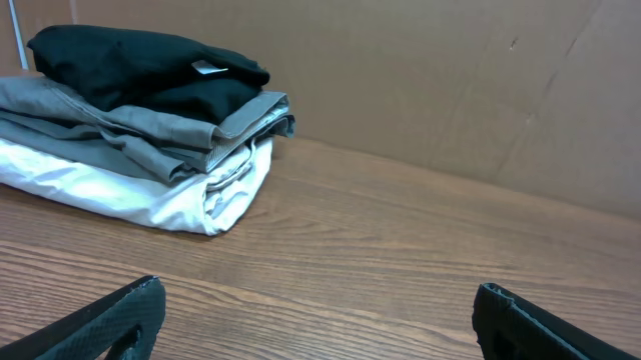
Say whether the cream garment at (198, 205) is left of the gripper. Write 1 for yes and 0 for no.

1

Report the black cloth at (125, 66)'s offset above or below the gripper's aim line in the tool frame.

up 35 millimeters

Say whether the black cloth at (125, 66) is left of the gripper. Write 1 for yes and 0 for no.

1

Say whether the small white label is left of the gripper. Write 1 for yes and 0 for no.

1

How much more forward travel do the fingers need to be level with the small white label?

311 millimeters

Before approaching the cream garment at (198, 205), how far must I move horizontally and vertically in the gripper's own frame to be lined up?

left 122 millimeters and down 92 millimeters

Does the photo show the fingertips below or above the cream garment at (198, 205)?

below

